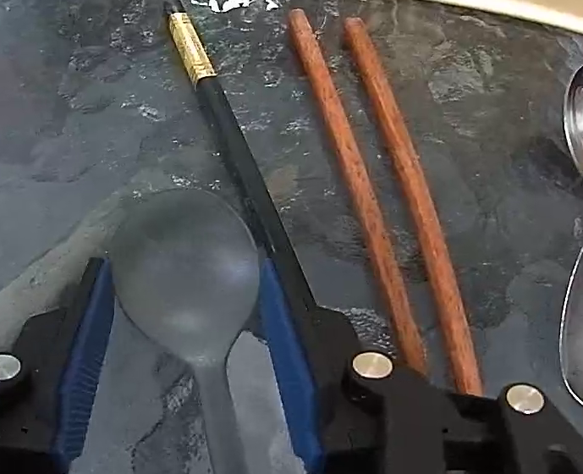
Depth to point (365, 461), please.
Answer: 73 millimetres
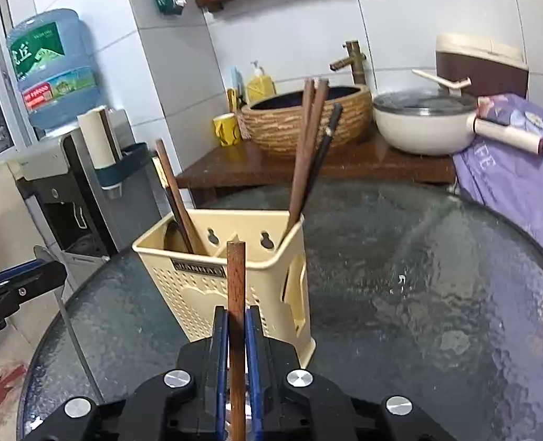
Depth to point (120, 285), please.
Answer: 501 millimetres
